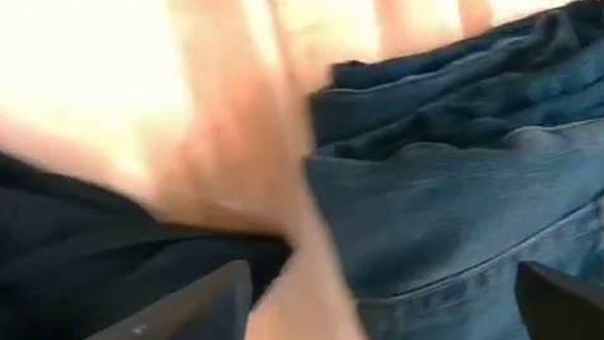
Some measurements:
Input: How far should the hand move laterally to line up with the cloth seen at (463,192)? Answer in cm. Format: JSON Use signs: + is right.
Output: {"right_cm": 3.2}
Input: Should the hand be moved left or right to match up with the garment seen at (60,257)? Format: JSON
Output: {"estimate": "left"}
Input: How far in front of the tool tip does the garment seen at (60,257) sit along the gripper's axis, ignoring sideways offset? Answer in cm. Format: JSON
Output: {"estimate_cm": 7.1}
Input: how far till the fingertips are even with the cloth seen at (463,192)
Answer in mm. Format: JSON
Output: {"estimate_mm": 56}
